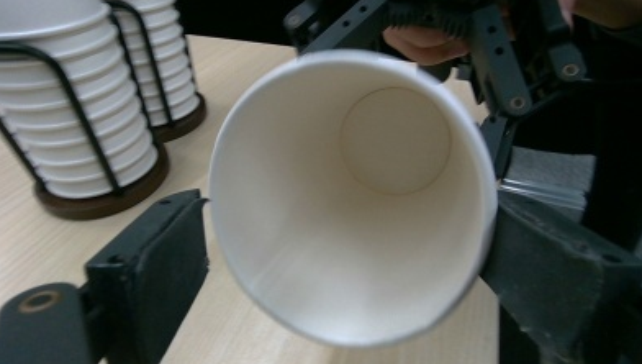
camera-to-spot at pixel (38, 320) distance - 5.9 cm
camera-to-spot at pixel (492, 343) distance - 19.5 cm
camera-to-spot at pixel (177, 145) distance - 34.2 cm
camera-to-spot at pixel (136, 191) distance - 27.7 cm
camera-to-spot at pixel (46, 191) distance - 27.2 cm
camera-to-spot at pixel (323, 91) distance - 12.9 cm
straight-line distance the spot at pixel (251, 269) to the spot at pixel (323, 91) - 6.9 cm
